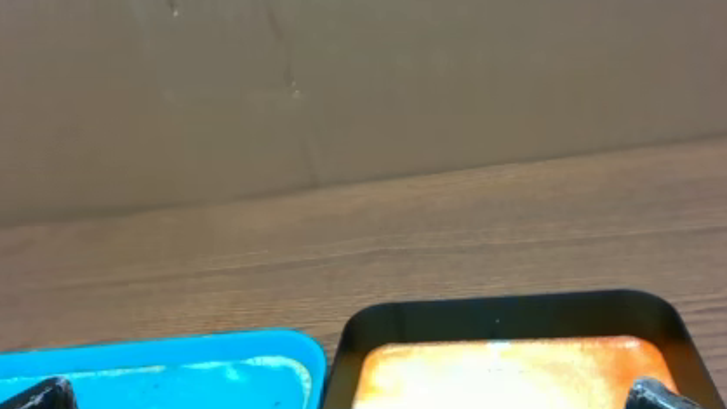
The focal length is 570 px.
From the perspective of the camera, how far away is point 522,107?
0.586 meters

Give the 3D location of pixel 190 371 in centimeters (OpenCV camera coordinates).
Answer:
(-12.4, 12.0, 40.0)

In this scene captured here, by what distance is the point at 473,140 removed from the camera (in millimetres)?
609

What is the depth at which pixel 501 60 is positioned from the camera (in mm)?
566

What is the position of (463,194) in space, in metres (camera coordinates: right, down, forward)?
(0.101, -0.011, 0.576)

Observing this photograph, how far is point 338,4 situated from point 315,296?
0.954 feet

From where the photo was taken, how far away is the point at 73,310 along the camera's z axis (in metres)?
0.517

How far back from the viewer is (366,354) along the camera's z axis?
0.360m

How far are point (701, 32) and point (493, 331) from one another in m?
0.379

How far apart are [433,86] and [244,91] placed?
0.205 meters

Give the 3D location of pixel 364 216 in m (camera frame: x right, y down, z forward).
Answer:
(0.001, 0.012, 0.575)

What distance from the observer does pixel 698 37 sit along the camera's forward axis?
533mm

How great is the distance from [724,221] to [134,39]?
0.583 meters

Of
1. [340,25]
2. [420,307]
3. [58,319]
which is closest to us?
[420,307]

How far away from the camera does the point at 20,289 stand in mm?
577

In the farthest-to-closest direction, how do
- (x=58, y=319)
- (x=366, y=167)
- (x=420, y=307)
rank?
1. (x=366, y=167)
2. (x=58, y=319)
3. (x=420, y=307)

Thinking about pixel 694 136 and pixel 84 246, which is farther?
pixel 84 246

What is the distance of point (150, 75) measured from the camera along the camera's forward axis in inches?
24.31

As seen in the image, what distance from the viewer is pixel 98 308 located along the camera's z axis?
1.679ft

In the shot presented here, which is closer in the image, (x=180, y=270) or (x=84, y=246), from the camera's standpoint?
(x=180, y=270)

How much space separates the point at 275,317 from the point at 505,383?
19.5cm

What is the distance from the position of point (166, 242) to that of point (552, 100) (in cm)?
43.6
